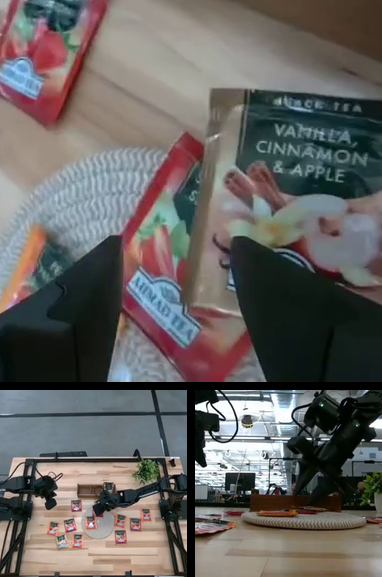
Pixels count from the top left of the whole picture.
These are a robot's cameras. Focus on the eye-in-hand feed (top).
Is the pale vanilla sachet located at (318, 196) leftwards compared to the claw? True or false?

false

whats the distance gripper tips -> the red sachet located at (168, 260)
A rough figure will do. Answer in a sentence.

The straight-line distance between the gripper tips and the red sachet located at (168, 260) is 0.03 m.

